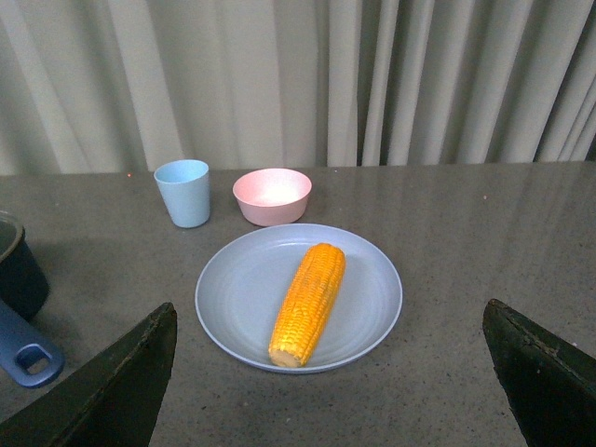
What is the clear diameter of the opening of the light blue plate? 21.1 cm
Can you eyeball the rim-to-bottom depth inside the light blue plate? 2.4 cm
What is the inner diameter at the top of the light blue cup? 6.8 cm
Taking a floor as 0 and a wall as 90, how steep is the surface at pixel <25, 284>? 87 deg
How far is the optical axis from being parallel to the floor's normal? 57 deg
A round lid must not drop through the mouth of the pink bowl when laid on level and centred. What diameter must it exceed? 10.7 cm
